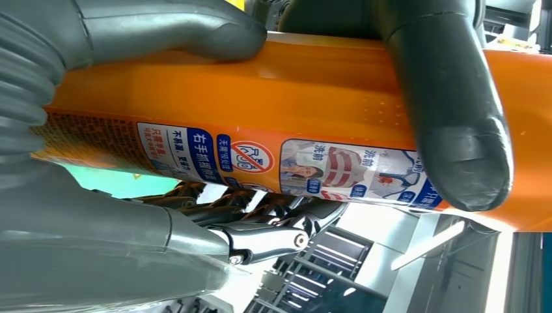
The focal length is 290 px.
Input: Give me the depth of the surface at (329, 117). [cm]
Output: Approximately 9.8 cm.
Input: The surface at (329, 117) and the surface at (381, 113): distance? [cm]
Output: Somewhere around 1.7 cm.
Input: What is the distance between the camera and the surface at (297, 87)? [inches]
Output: Estimated at 3.9 in.
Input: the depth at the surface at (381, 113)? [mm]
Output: I'd estimate 95 mm.
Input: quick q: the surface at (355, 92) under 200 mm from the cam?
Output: yes
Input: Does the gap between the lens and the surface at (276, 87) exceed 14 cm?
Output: no
